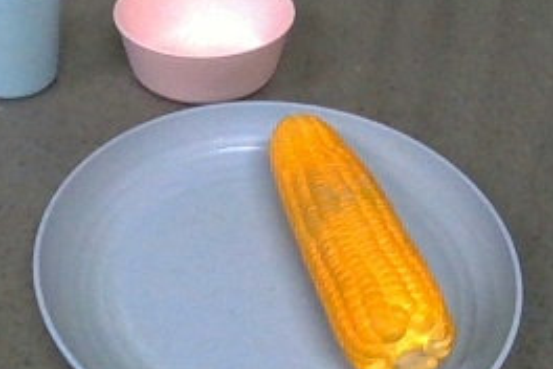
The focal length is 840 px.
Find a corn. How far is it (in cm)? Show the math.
Location: (357, 240)
Opposite edges: (309, 267), (406, 226)
Size in pixels = √((406 − 309)² + (267 − 226)²) = 105 px
True size ≈ 4.7 cm
Distance from the camera = focal length × true size / size in pixels = 840 × 4.7 / 105 = 37.6 cm
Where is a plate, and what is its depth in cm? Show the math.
Location: (179, 279)
Opposite edges: (34, 283), (522, 283)
Size in pixels = 522 − 34 = 488 px
True size ≈ 22.1 cm
Distance from the camera = focal length × true size / size in pixels = 840 × 22.1 / 488 = 38.0 cm
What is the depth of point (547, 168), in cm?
48.6
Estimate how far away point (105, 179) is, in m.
0.445
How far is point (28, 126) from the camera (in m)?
0.525
